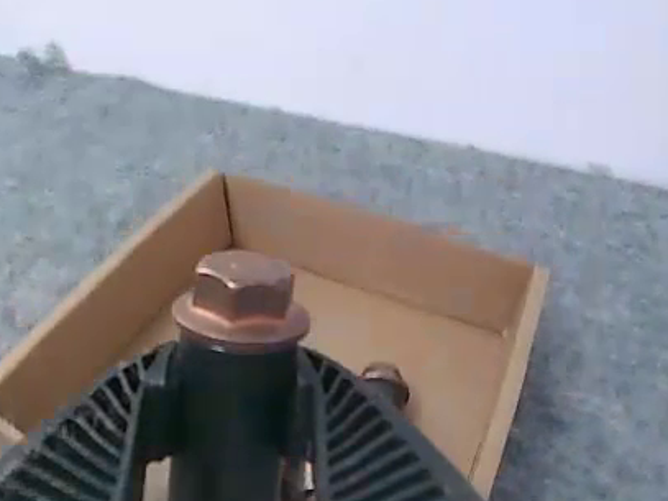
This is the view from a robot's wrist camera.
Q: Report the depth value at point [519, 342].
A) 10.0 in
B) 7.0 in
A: A
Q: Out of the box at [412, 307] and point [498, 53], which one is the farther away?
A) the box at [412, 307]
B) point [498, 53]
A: B
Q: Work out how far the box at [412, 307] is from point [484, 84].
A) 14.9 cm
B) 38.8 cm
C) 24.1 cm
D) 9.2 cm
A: A
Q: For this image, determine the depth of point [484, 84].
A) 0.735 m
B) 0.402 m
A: B
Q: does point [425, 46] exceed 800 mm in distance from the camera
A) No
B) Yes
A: A
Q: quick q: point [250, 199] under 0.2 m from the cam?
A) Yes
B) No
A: B
